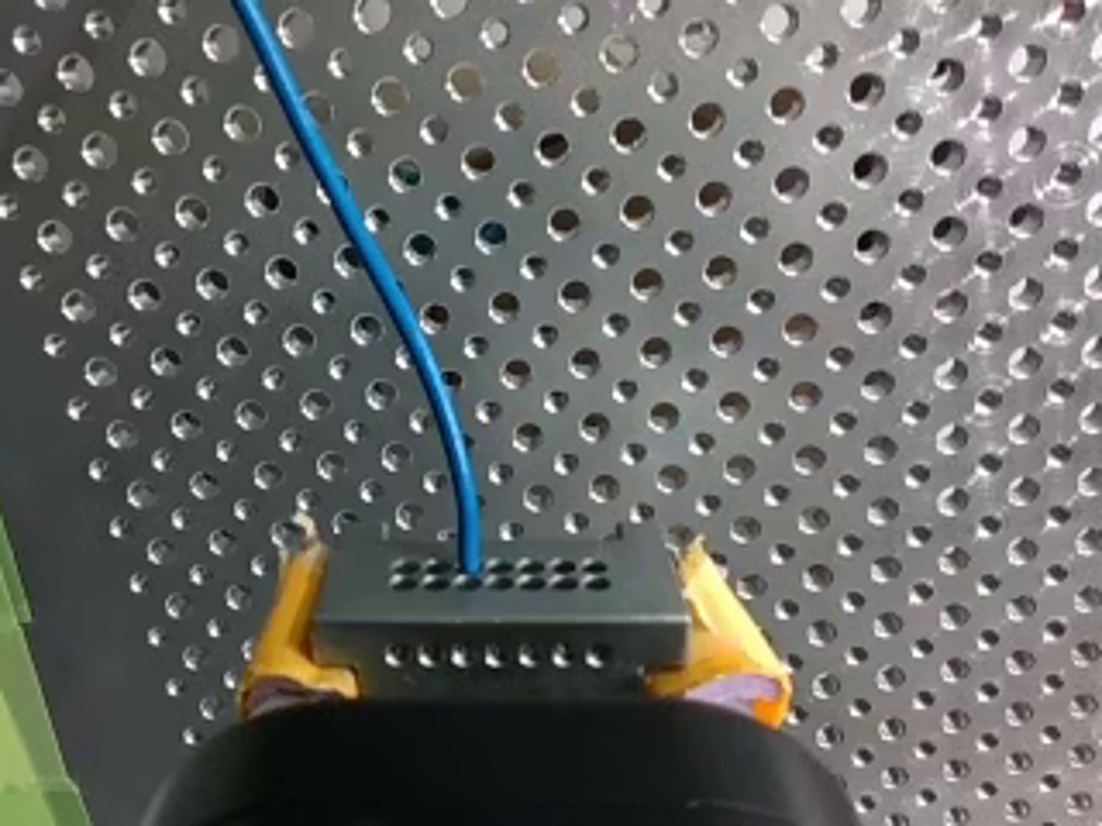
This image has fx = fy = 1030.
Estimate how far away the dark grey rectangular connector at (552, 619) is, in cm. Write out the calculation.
True size ~ 4.1 cm
Endpoints: (318, 616), (687, 621)
Size in the image = sqrt((687 - 318)**2 + (621 - 616)**2) = 369 px
Distance = focal length * true size / size in the image = 1030 * 4.1 / 369 = 11.4 cm
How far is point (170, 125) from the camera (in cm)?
28.0
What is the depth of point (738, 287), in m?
0.287
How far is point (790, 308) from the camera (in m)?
0.289
